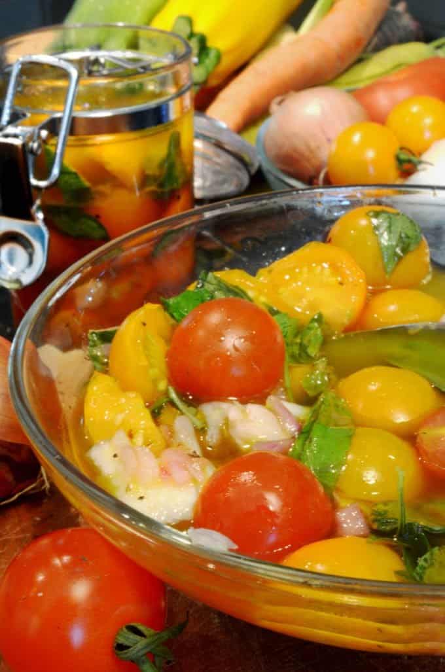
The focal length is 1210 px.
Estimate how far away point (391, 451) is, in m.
0.30
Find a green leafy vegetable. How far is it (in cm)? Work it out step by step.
Pixel: (325, 440)
Endpoints: (320, 481), (332, 392)
Span in the image = sqrt((332 - 320)^2 + (481 - 392)^2) = 90 px
Real span: about 2.3 cm
Depth = focal length * real span / span in the image = 1210 * 2.3 / 90 = 30.9 cm
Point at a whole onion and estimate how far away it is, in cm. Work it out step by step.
Pixel: (308, 129)
Endpoints: (275, 164), (345, 91)
Span in the image = sqrt((345 - 275)^2 + (164 - 91)^2) = 101 px
Real span: about 4.4 cm
Depth = focal length * real span / span in the image = 1210 * 4.4 / 101 = 52.7 cm
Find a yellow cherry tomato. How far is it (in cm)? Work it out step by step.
Pixel: (349, 558)
Endpoints: (288, 555), (402, 564)
Span in the image = sqrt((402 - 288)^2 + (564 - 555)^2) = 114 px
Real span: about 2.5 cm
Depth = focal length * real span / span in the image = 1210 * 2.5 / 114 = 26.5 cm
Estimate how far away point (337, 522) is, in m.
0.29
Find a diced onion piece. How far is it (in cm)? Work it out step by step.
Pixel: (211, 539)
Endpoints: (187, 531), (237, 547)
Span in the image = sqrt((237 - 187)^2 + (547 - 531)^2) = 52 px
Real span: about 1.2 cm
Depth = focal length * real span / span in the image = 1210 * 1.2 / 52 = 27.9 cm
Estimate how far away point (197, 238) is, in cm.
37.8
